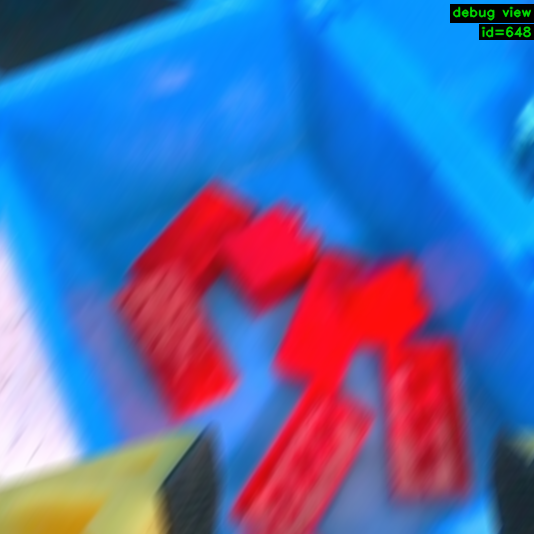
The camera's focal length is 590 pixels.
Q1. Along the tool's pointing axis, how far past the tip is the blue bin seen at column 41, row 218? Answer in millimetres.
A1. 130

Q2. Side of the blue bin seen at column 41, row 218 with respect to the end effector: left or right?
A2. left

